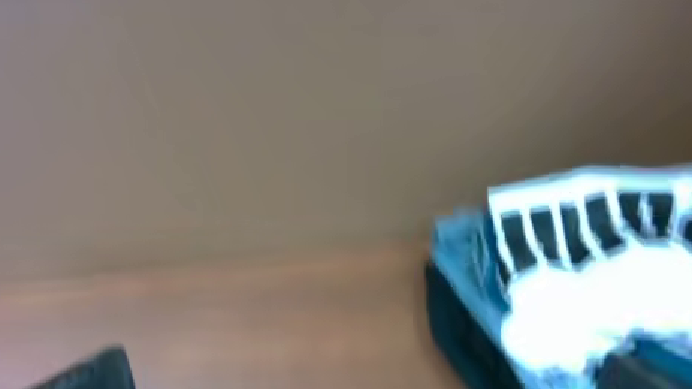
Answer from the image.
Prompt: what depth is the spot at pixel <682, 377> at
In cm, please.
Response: 33.9 centimeters

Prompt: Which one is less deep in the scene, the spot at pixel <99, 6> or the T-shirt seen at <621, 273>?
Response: the T-shirt seen at <621, 273>

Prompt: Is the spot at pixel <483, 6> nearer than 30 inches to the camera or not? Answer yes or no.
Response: yes

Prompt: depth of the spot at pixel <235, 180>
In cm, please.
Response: 60.5 centimeters

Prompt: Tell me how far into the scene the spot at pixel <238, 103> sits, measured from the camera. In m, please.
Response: 0.542 meters

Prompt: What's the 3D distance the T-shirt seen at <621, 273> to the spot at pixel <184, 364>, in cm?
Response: 47.7 centimeters

